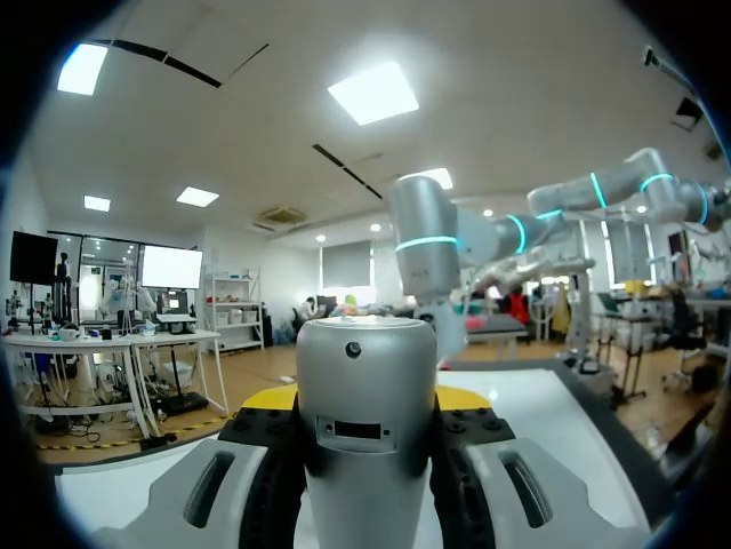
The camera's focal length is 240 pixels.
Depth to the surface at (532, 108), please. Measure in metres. About 1.44 m.
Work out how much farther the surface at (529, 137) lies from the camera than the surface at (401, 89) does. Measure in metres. About 0.45 m.
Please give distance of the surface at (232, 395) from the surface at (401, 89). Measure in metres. Best guess: 3.28 m.
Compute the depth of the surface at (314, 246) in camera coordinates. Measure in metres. 6.22 m.
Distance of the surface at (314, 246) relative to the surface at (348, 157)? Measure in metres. About 3.87 m apart.
